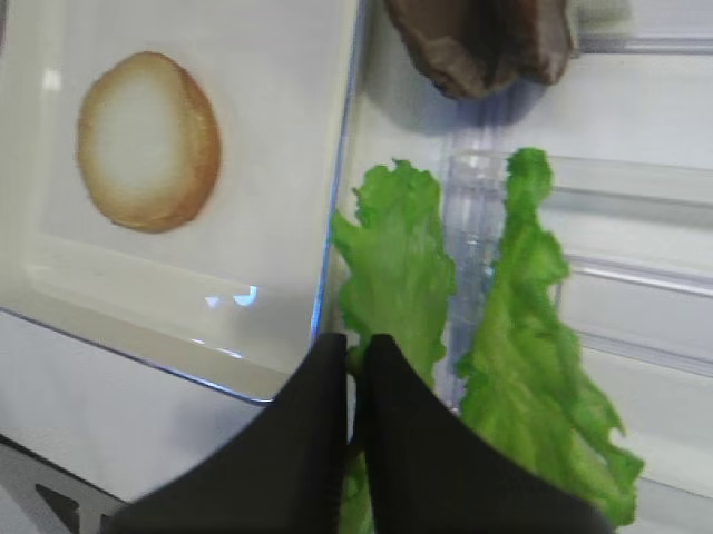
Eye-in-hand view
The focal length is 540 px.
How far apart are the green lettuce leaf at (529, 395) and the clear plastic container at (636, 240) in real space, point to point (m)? approx 0.087 meters
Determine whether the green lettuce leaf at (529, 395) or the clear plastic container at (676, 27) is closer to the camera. The green lettuce leaf is closer to the camera.
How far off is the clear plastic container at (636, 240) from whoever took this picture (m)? It's 0.207 meters away.
